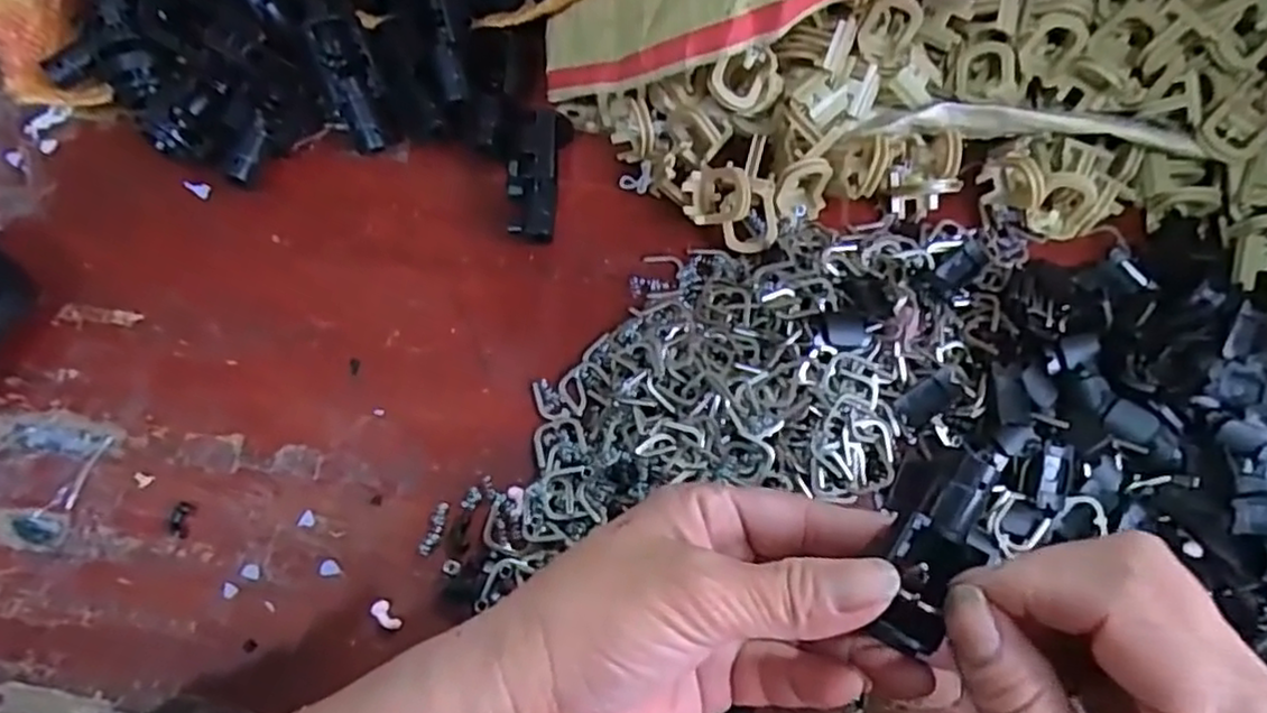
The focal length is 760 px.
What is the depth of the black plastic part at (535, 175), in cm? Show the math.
Opposite edges: (533, 110), (533, 241)
Real span ~ 5.2 cm
Span in pixels = 241 - 110 = 131 px
Distance = focal length * real span / span in pixels = 760 * 5.2 / 131 = 30.2 cm
